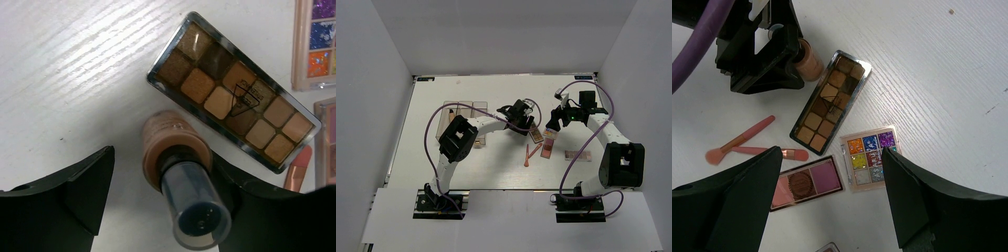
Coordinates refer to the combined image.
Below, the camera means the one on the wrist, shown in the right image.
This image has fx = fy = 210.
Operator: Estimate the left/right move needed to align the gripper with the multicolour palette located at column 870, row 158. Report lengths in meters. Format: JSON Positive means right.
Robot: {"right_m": 0.043}
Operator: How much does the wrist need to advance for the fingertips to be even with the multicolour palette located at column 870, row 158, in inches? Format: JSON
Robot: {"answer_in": 1.9}
